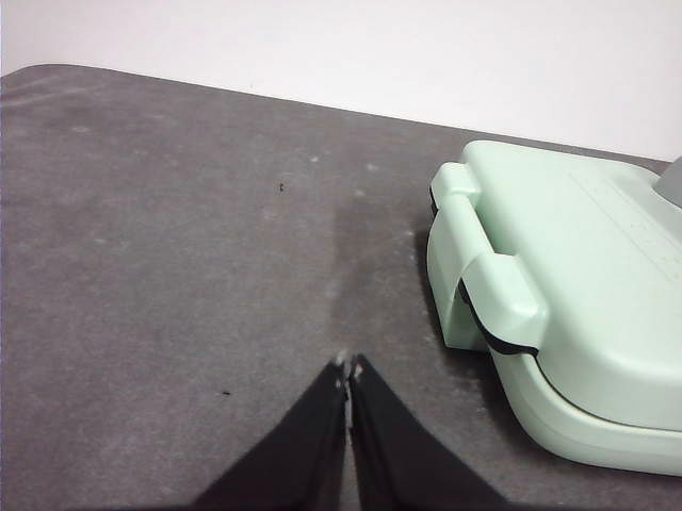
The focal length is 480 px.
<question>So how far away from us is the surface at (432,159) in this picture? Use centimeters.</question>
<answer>About 58.8 centimetres</answer>
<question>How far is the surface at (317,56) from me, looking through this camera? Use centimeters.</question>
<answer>About 66.2 centimetres</answer>
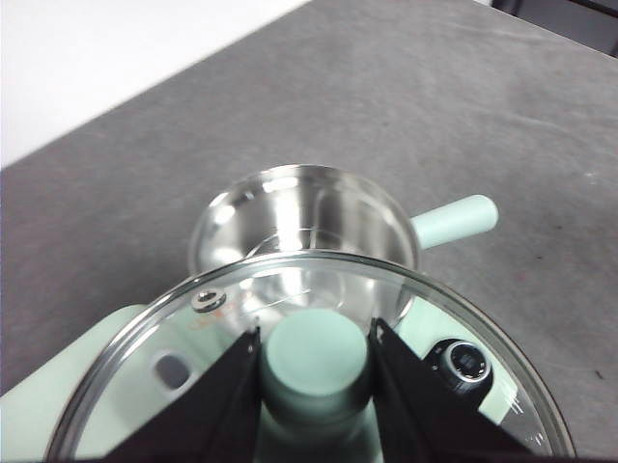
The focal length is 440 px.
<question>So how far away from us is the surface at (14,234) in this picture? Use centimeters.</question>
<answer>About 47.1 centimetres</answer>
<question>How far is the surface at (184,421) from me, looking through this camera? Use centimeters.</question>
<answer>About 7.7 centimetres</answer>
